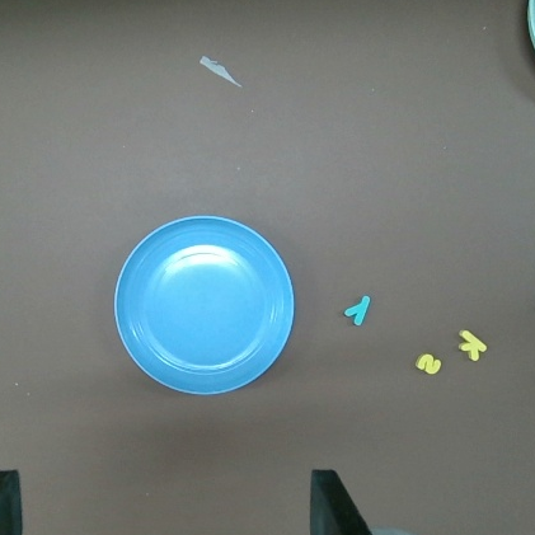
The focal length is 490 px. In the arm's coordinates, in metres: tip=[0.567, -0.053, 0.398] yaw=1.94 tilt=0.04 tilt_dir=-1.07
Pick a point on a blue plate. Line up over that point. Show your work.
Blue plate: at (203, 290)
Spot straight below the gripper: (204, 317)
Offset right in the picture ≈ -0.001 m
Offset up in the picture ≈ 0.030 m
Picture right, in the arm's axes = (cos(yaw), sin(yaw)) = (cos(1.94), sin(1.94)) = (-0.361, 0.933)
Picture up, in the arm's axes = (-sin(yaw), cos(yaw)) = (-0.933, -0.361)
Move = offset right × picture right + offset up × picture up = -0.001 × (-0.361, 0.933) + 0.030 × (-0.933, -0.361) = (-0.028, -0.012) m
Target = tip + move = (0.567, -0.053) + (-0.028, -0.012) = (0.539, -0.065) m
Length of the move = √((-0.028)² + (-0.012)²) = 0.030 m
Lined up already (within 0.02 m)? 0.030 ≥ 0.02, so no
